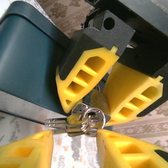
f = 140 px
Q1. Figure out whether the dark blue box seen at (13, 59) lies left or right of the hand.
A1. left

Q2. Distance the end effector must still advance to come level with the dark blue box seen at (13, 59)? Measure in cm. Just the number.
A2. 2.1

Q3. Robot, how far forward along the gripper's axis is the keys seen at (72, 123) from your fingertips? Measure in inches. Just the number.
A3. 0.4

